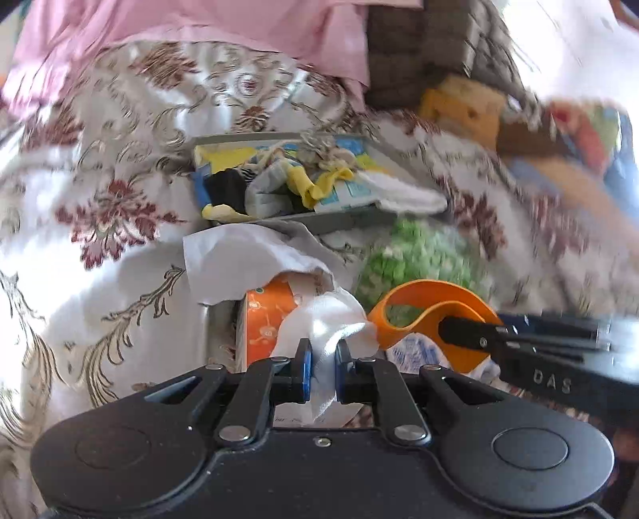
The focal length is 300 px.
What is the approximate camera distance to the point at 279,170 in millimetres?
307

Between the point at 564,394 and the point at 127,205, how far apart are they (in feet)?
1.30

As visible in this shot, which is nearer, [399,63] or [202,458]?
[202,458]

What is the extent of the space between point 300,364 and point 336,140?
0.53 m

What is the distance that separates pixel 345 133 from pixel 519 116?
39.4cm

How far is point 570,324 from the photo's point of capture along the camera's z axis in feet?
0.37

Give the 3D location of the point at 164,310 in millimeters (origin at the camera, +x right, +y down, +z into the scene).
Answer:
(-124, 26, 208)

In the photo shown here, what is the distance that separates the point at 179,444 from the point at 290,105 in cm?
60.7

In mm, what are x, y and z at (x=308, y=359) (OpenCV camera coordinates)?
(-6, 33, 114)

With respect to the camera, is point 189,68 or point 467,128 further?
point 467,128

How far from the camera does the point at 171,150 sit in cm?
38.8

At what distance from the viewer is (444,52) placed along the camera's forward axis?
1.709ft

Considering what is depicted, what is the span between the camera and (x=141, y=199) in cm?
29.9

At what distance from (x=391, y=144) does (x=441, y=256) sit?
1.375 ft

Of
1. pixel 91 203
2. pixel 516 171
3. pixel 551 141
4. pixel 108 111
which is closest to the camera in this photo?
pixel 91 203

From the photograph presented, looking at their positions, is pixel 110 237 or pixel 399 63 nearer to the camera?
pixel 110 237

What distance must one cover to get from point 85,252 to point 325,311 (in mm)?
203

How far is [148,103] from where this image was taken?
387 mm

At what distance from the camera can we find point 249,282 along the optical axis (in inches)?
8.44

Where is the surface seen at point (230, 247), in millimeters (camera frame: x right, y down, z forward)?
(-76, -23, 236)

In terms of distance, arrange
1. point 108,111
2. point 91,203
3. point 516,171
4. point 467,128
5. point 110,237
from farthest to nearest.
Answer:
point 467,128 > point 516,171 > point 108,111 > point 91,203 > point 110,237

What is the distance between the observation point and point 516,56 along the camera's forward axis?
120.0cm

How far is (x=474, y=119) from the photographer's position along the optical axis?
56.9 centimetres
